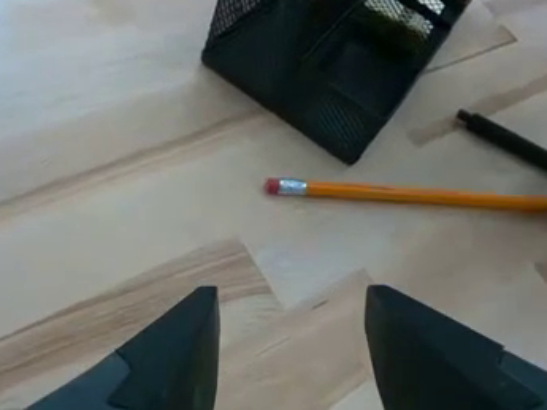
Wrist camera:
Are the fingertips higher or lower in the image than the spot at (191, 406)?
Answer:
higher
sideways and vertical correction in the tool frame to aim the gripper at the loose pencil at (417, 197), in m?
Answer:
right 0.08 m; down 0.03 m
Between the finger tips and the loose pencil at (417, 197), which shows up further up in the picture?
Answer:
the loose pencil at (417, 197)
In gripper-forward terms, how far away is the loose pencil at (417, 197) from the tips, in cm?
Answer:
17 cm
